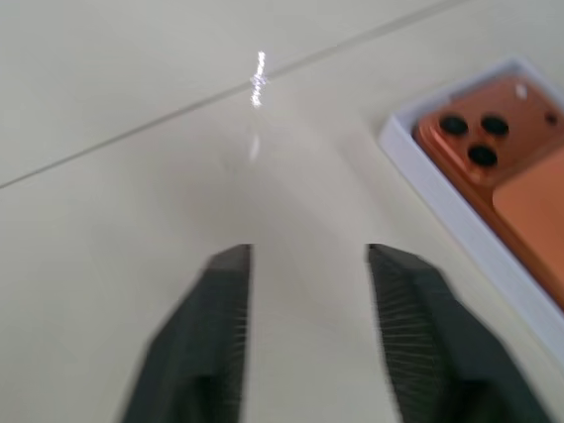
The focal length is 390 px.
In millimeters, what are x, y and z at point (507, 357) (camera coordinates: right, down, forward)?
(37, 24, 63)

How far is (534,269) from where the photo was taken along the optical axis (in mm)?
166

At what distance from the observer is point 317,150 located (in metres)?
0.213

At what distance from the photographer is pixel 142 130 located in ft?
0.696

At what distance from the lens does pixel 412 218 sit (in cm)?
19.7

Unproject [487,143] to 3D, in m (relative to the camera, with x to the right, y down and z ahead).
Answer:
(0.098, -0.033, 0.188)

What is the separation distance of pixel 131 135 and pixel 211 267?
0.153m

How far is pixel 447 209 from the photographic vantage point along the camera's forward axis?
189mm

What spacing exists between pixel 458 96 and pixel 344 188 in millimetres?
80

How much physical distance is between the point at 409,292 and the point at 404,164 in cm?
13.8

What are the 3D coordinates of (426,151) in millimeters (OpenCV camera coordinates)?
(71, -30, 193)

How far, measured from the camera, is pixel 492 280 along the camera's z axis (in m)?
0.183

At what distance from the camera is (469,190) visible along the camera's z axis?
0.180 metres

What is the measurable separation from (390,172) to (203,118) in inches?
4.19

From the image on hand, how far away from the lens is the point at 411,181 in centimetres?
20.1

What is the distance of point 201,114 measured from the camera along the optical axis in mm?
220
